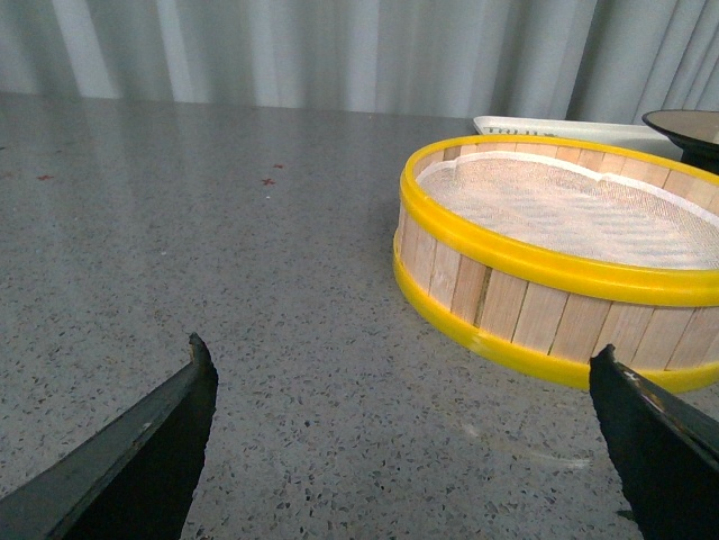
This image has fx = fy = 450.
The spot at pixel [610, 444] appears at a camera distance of 3.6 in.
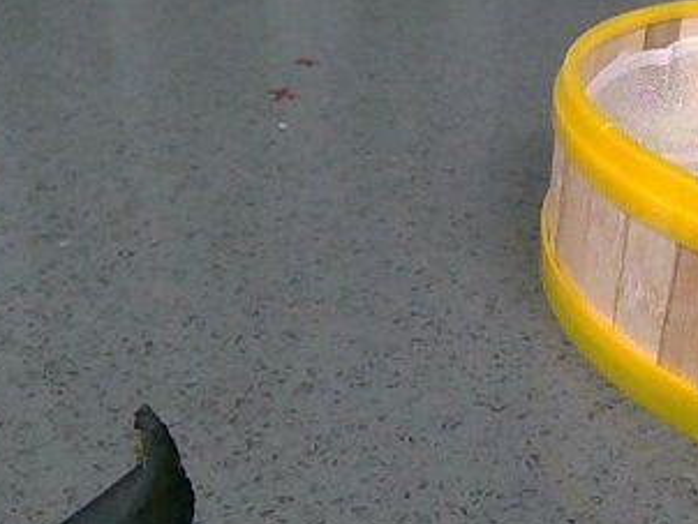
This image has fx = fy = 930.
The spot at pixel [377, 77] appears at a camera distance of 18.5 in.
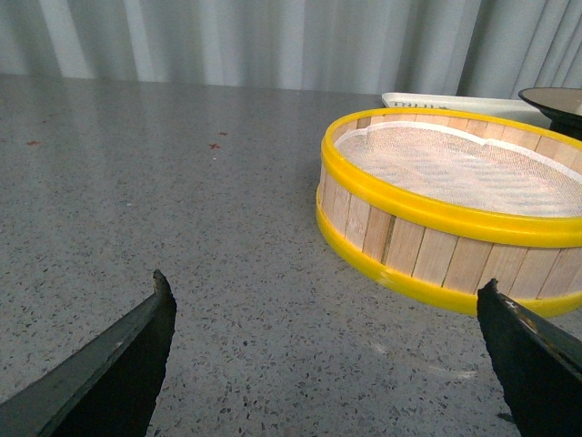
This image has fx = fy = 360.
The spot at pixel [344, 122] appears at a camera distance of 12.7 in.
